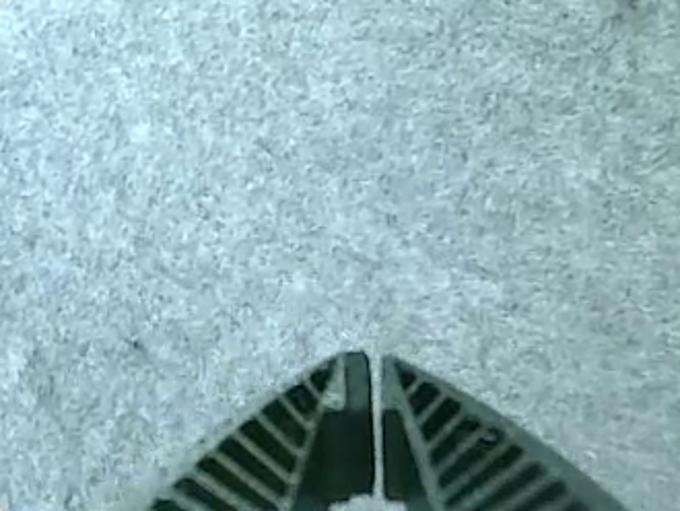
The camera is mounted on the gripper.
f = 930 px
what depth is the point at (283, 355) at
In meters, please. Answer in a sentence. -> The z-distance from the camera to the point at (283, 355) is 0.300 m.
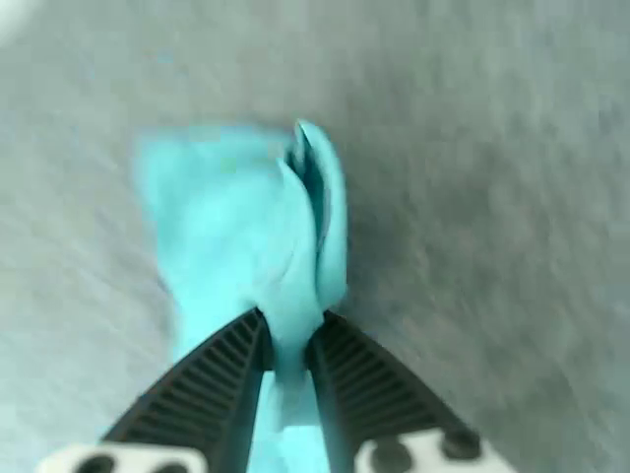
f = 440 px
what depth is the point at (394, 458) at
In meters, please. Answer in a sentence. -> The z-distance from the camera to the point at (394, 458) is 0.075 m.
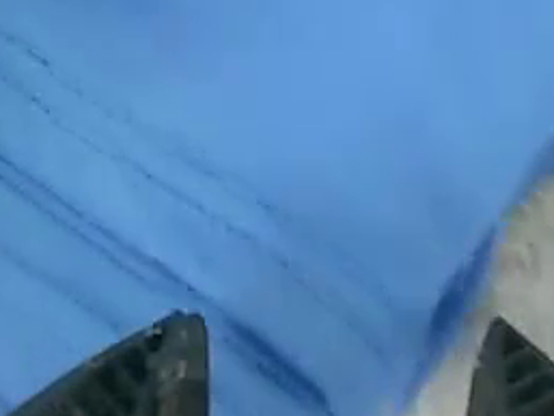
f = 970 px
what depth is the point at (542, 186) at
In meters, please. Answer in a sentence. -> The z-distance from the camera to the point at (542, 186) is 0.186 m.
